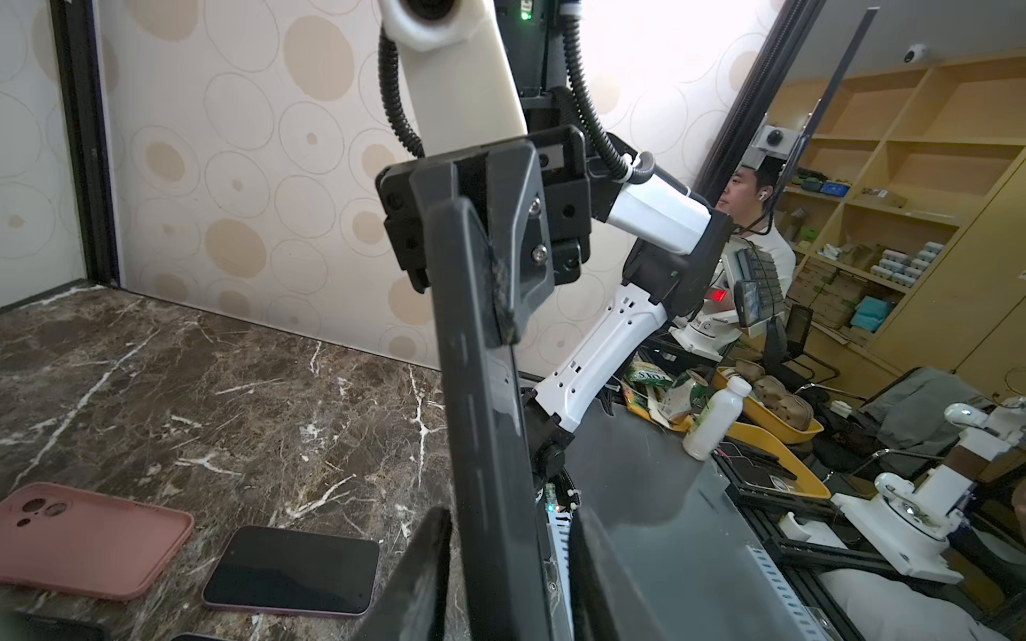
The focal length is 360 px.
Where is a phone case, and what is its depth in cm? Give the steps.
Location: (91, 544)
Opposite edges: (83, 594), (99, 494)
Size in pixels = √((99 - 83)² + (594 - 494)²) = 101 px
Actual size ≈ 9.1 cm
Distance = focal length · actual size / size in pixels = 360 · 9.1 / 101 = 32.4 cm
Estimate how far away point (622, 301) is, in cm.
46.5
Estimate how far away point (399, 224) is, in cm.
18.4
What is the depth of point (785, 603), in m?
0.54
